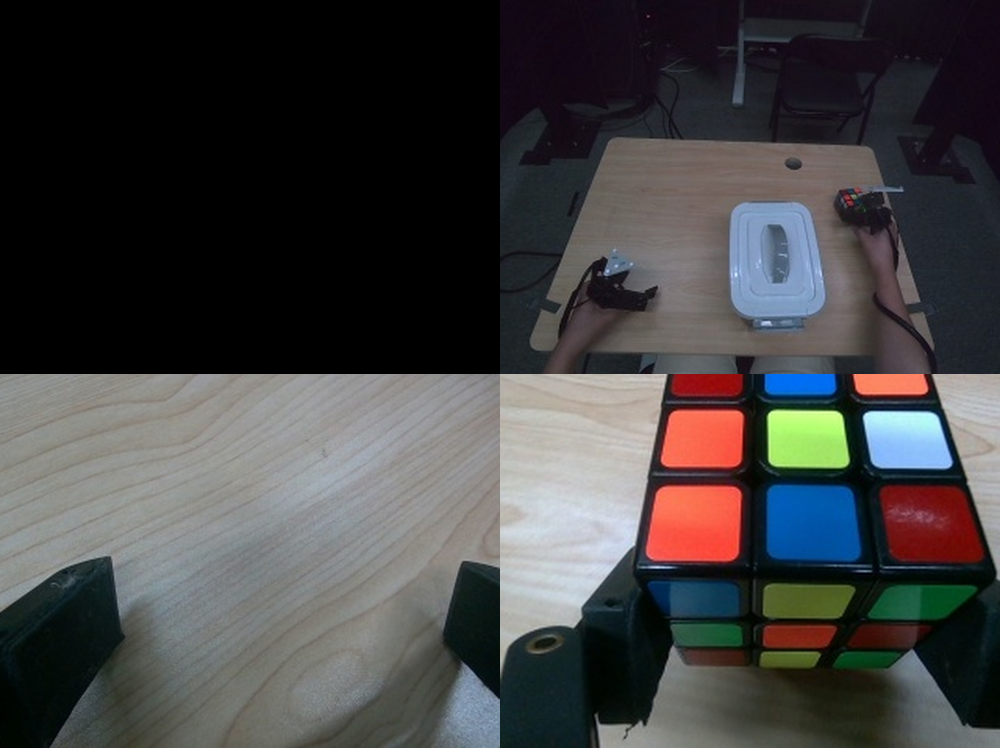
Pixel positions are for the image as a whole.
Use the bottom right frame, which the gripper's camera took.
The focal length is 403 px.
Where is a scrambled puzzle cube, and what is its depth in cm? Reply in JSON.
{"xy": [808, 500], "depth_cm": 6.2}
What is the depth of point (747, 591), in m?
0.061
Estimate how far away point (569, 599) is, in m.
0.130
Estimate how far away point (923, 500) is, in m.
0.062
